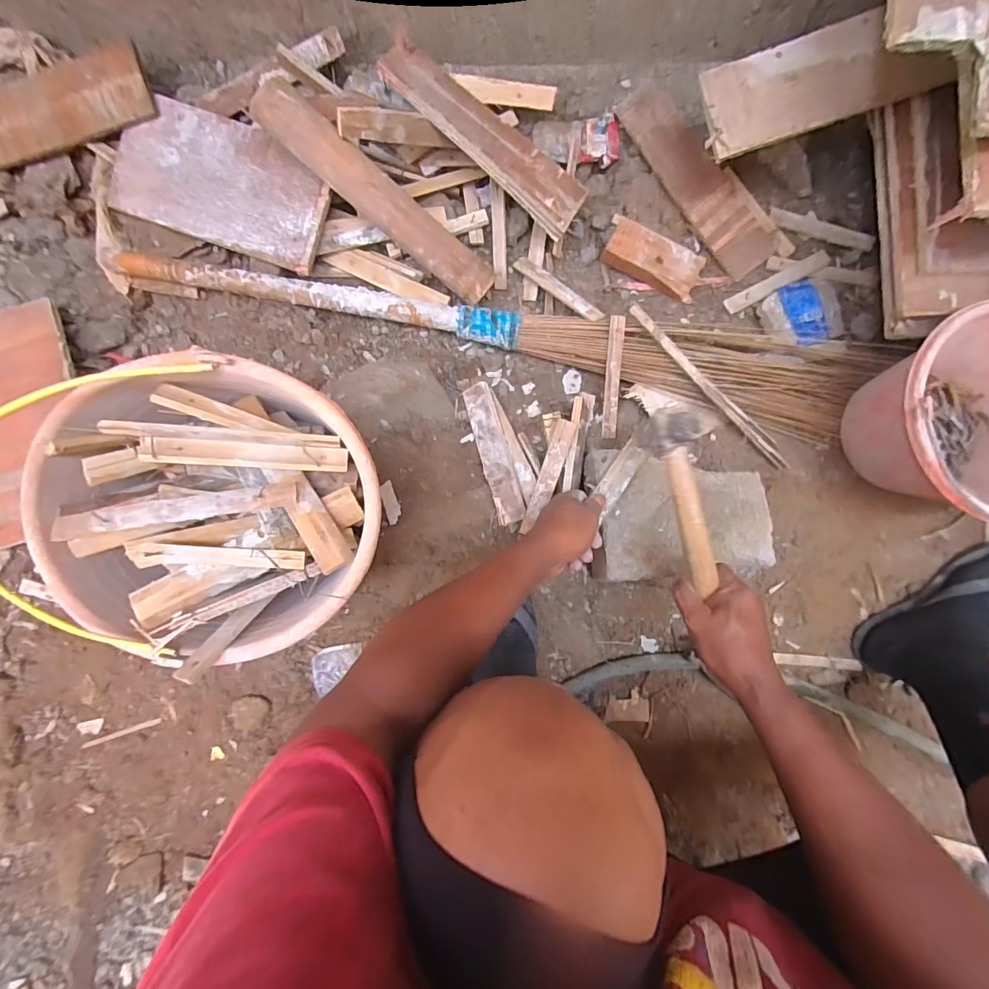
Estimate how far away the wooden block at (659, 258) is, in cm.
69.4
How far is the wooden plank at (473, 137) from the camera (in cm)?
63.1
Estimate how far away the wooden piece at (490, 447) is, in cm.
64.5
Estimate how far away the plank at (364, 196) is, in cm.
61.8
